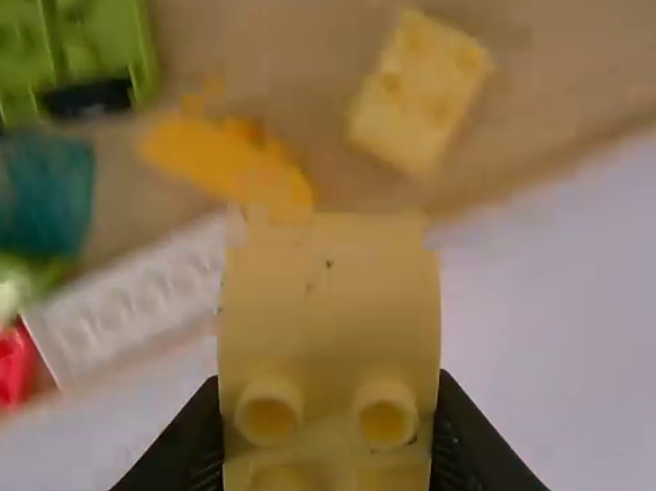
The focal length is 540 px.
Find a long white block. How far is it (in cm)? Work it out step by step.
Pixel: (135, 301)
Edge pixels: (119, 261), (158, 341)
Apparent size = √((158 − 119)² + (341 − 261)²) = 89 px
True size ≈ 3.3 cm
Depth = focal length × true size ÷ apparent size = 540 × 3.3 ÷ 89 = 20.0 cm
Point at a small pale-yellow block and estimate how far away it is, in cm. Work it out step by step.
Pixel: (420, 92)
Edge pixels: (382, 158), (455, 28)
Apparent size = √((455 − 382)² + (158 − 28)²) = 149 px
True size ≈ 4.7 cm
Depth = focal length × true size ÷ apparent size = 540 × 4.7 ÷ 149 = 17.0 cm
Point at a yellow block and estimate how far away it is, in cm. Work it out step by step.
Pixel: (327, 328)
Edge pixels: (218, 369), (439, 369)
Apparent size = 439 − 218 = 221 px
True size ≈ 3.2 cm
Depth = focal length × true size ÷ apparent size = 540 × 3.2 ÷ 221 = 7.8 cm
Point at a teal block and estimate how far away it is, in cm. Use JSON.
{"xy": [32, 191], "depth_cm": 19.5}
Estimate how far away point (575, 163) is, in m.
0.187
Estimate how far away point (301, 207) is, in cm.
16.7
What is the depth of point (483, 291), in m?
0.198
